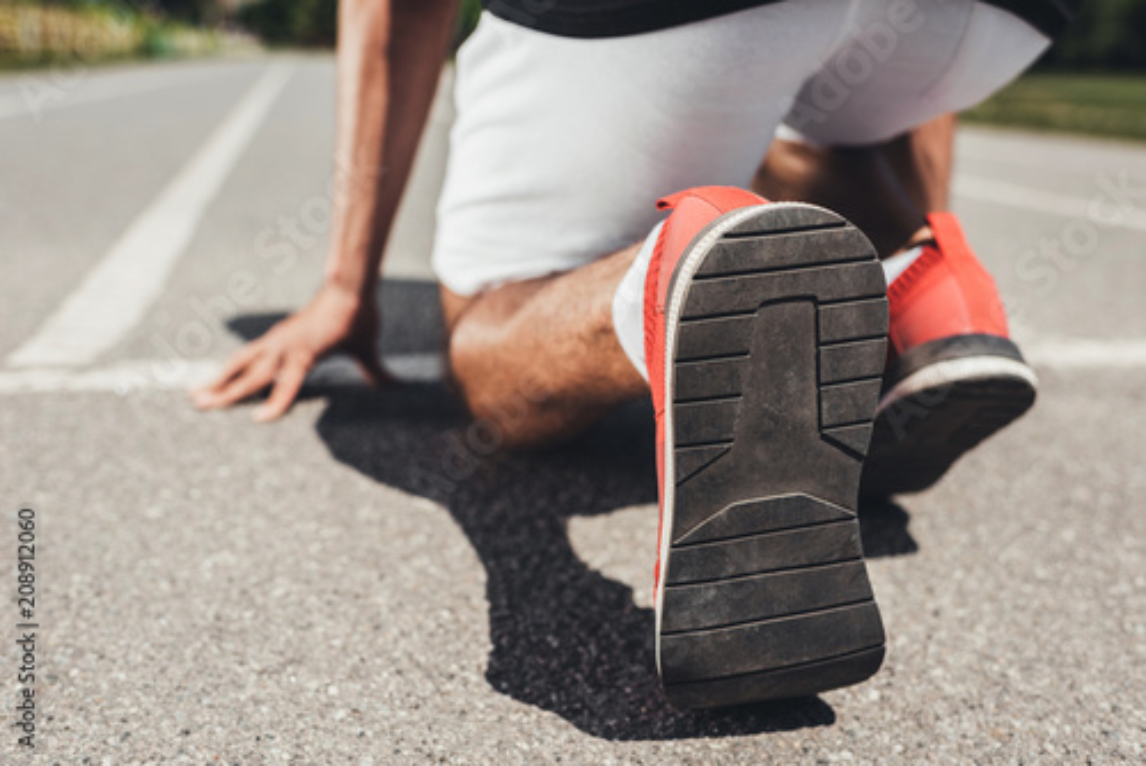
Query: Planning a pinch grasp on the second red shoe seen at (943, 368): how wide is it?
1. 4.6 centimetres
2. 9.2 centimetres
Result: 2
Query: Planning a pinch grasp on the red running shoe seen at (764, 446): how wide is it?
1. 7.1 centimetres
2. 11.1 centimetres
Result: 2
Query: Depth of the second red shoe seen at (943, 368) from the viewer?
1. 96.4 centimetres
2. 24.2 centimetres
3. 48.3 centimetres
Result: 1
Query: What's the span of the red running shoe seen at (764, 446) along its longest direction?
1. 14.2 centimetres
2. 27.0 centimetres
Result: 2
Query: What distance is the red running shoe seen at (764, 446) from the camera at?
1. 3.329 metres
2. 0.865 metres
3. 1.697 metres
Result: 2
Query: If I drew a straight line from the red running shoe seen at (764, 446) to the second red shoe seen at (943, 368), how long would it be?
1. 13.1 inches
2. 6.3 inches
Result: 2
